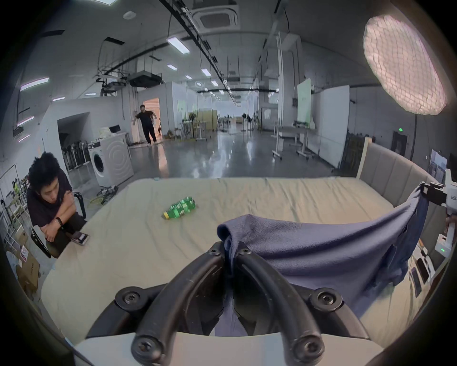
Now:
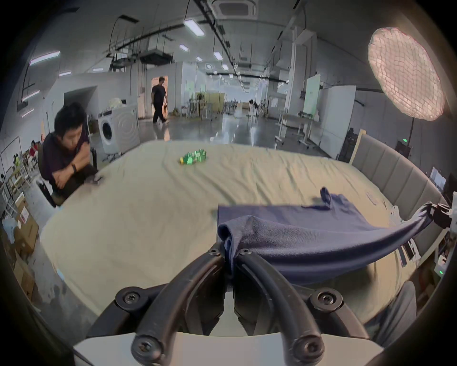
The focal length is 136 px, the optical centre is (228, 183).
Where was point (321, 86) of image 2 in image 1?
[313, 91]
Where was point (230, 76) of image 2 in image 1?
[221, 91]
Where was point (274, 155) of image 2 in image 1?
[275, 188]
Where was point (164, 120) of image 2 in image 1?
[159, 144]
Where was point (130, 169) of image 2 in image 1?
[114, 225]
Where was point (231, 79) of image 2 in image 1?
[222, 94]
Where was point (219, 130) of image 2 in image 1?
[215, 149]
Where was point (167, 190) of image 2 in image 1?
[151, 263]
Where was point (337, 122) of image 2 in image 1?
[335, 127]
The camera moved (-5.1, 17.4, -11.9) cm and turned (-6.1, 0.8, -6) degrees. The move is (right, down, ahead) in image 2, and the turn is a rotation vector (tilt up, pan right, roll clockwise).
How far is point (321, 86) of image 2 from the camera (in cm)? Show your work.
In image 1: (313, 91)
Lens distortion: too large to triangulate
Estimated depth: about 279.8 cm
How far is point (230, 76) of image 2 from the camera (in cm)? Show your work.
In image 1: (221, 91)
Lens distortion: too large to triangulate
Estimated depth: about 560.3 cm
